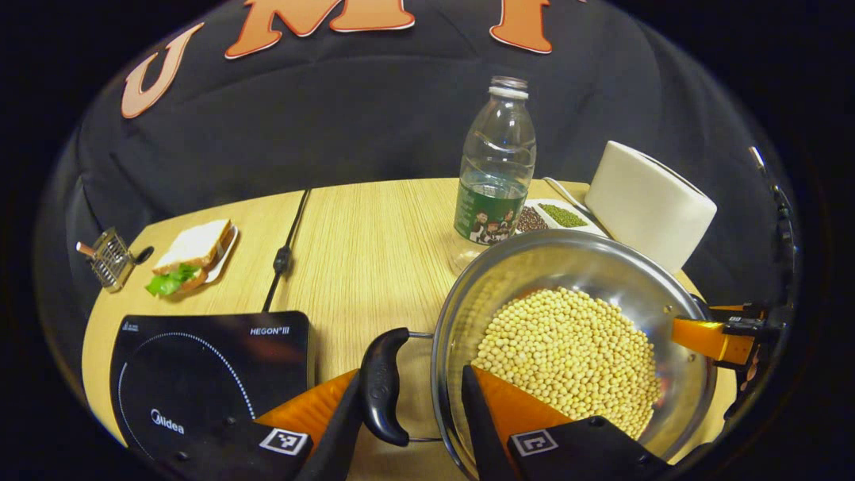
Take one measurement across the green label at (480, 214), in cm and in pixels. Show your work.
Actual size ~ 6.0 cm
Opposite edges: (456, 209), (516, 223)
Size in the image = sqrt((516 - 456)**2 + (223 - 209)**2) = 62 px
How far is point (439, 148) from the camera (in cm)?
47.2
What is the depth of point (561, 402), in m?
0.14
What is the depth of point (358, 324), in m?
0.22
